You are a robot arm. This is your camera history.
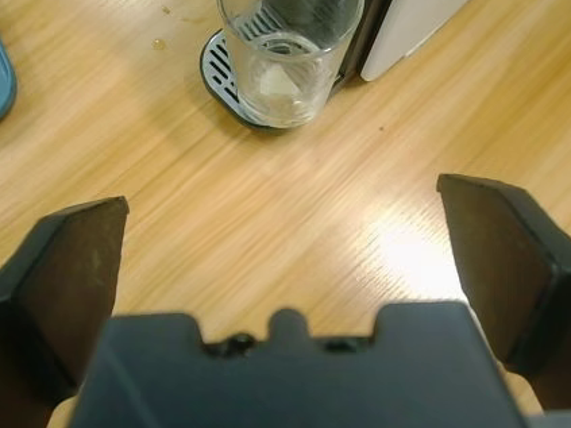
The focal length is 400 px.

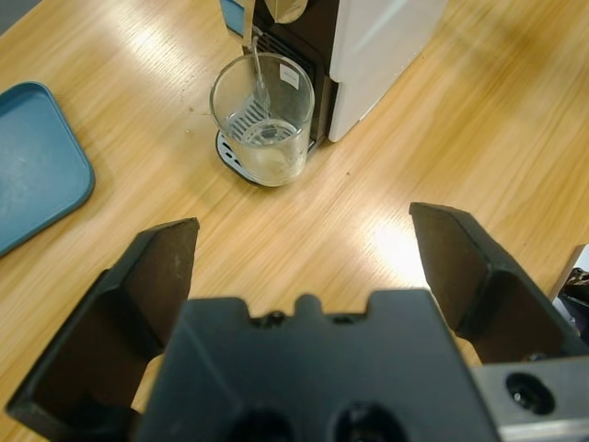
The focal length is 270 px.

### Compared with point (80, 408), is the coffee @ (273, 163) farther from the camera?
Yes.

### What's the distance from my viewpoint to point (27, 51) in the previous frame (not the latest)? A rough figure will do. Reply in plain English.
30 cm.

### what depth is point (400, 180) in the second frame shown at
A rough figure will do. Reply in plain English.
The depth is 30 cm.

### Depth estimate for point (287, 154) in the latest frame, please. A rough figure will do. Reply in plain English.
Depth: 22 cm.

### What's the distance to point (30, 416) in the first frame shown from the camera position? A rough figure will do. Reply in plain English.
The depth is 8 cm.

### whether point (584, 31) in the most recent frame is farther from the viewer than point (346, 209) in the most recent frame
Yes.

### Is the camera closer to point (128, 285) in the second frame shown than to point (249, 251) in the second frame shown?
Yes.

